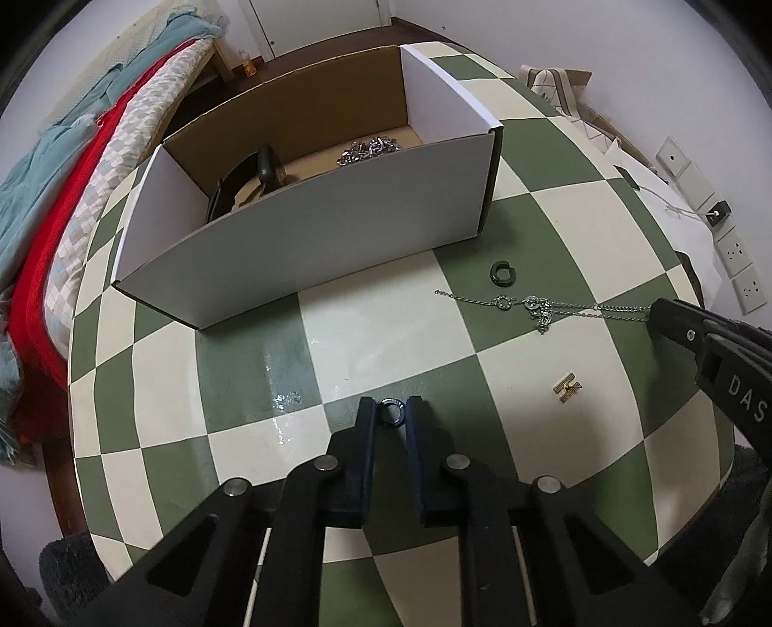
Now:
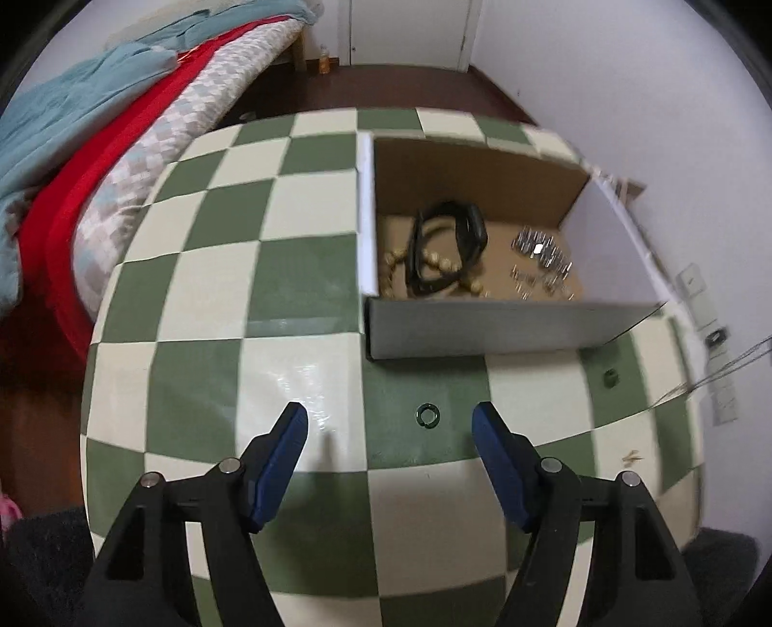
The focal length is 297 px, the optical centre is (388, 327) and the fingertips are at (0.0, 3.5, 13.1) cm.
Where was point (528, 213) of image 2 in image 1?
[362, 125]
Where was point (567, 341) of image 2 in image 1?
[402, 236]
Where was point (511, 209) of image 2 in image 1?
[338, 129]
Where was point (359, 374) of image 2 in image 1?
[194, 347]
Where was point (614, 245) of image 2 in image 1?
[436, 100]
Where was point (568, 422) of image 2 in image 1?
[429, 348]
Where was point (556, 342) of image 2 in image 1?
[385, 243]
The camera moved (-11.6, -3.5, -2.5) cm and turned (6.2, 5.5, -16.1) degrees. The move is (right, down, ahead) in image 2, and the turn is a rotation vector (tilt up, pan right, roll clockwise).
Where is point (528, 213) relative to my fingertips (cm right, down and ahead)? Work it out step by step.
Same point in image 1: (362, 125)
Lens distortion: too large to triangulate
Estimated depth ≈ 21.4 cm
Right of the camera ≈ 11.6 cm
Down from the camera ≈ -9.5 cm
From the fingertips = (right, down, depth) − fingertips = (11.6, -9.5, 21.4) − (0.0, 3.5, 13.1) = (11.6, -13.0, 8.3) cm
Would the fingertips close on that exact spot? no
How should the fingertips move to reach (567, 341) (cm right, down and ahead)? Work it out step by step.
Same point in image 1: (402, 236)
Lens distortion: too large to triangulate
Estimated depth ≈ 16.4 cm
Right of the camera ≈ 11.4 cm
Down from the camera ≈ 0.9 cm
From the fingertips = (right, down, depth) − fingertips = (11.4, 0.9, 16.4) − (0.0, 3.5, 13.1) = (11.4, -2.6, 3.3) cm
Would the fingertips close on that exact spot? no
